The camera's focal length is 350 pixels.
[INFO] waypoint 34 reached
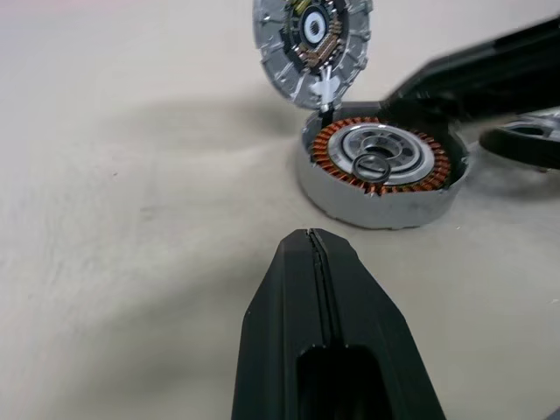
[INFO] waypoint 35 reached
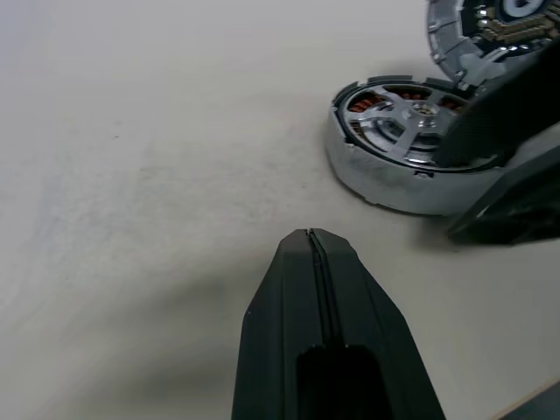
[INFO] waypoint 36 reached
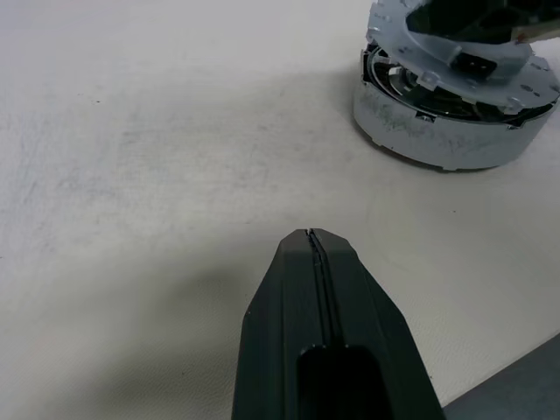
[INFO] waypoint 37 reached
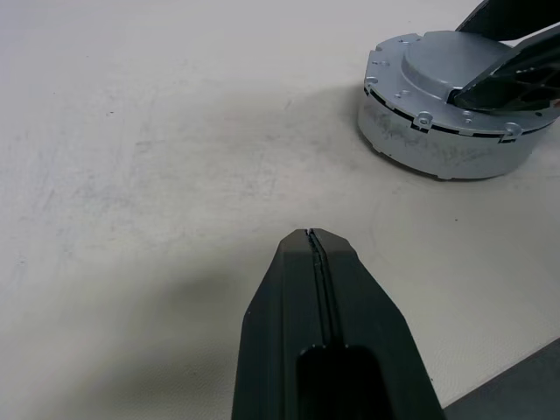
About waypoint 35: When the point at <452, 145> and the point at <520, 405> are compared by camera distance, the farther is the point at <452, 145>.
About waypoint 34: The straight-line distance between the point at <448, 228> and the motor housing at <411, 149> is 4.8 centimeters.
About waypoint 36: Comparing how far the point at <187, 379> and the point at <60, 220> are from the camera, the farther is the point at <60, 220>.
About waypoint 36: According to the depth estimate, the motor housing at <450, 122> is 14.7 centimeters from the camera.
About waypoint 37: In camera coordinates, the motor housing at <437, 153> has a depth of 15.9 centimeters.
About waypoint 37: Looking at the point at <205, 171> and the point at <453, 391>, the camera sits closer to the point at <453, 391>.
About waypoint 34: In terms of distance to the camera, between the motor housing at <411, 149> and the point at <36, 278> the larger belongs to the motor housing at <411, 149>.
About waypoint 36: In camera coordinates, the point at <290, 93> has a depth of 20.8 centimeters.
